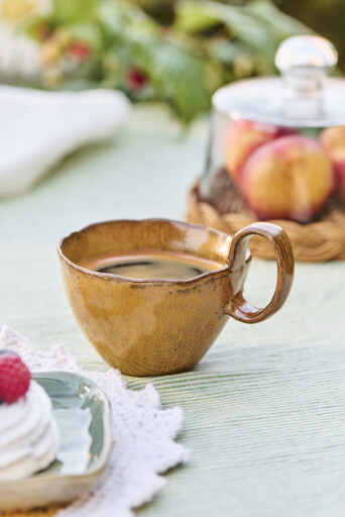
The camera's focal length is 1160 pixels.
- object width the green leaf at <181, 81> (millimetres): 50
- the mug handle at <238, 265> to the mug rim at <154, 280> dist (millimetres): 46
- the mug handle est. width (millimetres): 31
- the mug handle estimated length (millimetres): 48
